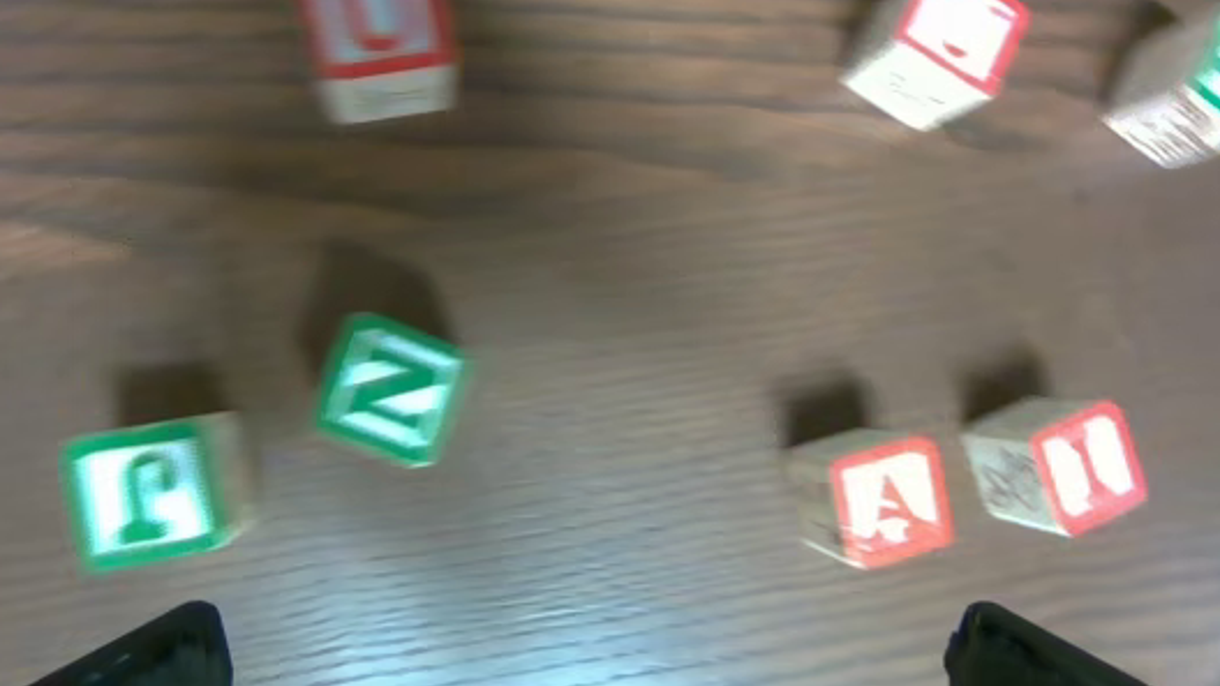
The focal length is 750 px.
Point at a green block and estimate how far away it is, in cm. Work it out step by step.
Pixel: (393, 370)
Edge pixels: (326, 364), (454, 416)
Size in the image = √((454 - 326)² + (416 - 364)²) = 138 px
Actual size ≈ 3.2 cm
Depth = focal length · actual size / size in the image = 750 · 3.2 / 138 = 17.4 cm
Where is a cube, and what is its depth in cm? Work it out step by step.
Pixel: (1050, 449)
Edge pixels: (1033, 399), (1078, 533)
Size in the image = √((1078 - 1033)² + (533 - 399)²) = 141 px
Actual size ≈ 4.3 cm
Depth = focal length · actual size / size in the image = 750 · 4.3 / 141 = 22.9 cm
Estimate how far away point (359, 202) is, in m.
0.20
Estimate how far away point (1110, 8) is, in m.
0.25
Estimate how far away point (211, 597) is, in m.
0.20
